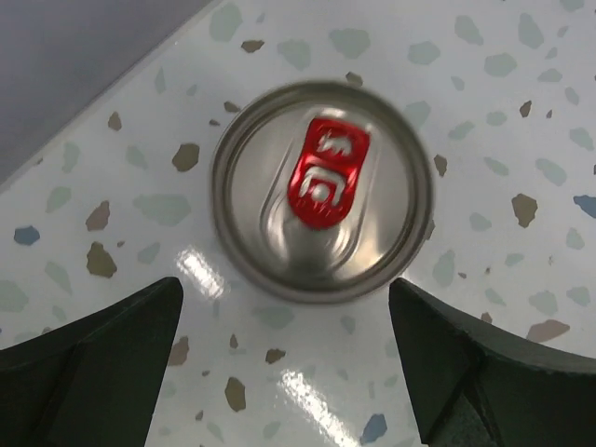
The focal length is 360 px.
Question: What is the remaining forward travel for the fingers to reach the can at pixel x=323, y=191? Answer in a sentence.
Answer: Along the gripper's pointing direction, the can at pixel x=323, y=191 lies ahead of the fingertips by 7.0 cm.

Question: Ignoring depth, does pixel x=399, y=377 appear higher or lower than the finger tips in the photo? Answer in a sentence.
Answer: Pixel x=399, y=377 is lower in the photo.

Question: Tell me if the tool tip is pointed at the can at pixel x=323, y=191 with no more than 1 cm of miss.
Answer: nope

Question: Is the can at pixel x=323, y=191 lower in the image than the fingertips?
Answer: Nope.

